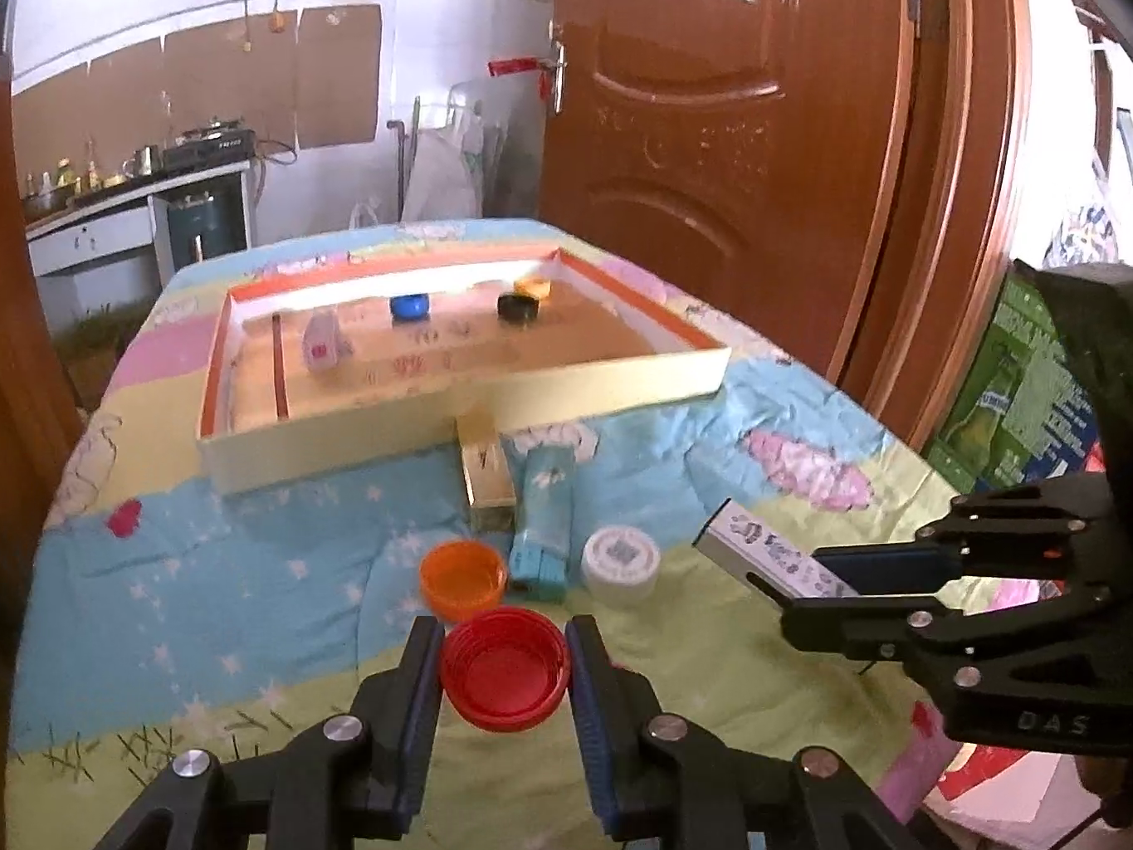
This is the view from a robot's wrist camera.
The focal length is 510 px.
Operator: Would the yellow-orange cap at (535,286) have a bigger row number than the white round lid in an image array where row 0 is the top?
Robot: no
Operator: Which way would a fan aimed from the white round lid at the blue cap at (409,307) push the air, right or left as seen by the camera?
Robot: left
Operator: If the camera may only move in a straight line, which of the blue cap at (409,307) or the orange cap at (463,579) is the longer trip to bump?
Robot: the blue cap
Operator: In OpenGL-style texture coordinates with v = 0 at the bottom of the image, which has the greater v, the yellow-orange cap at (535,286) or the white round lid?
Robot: the yellow-orange cap
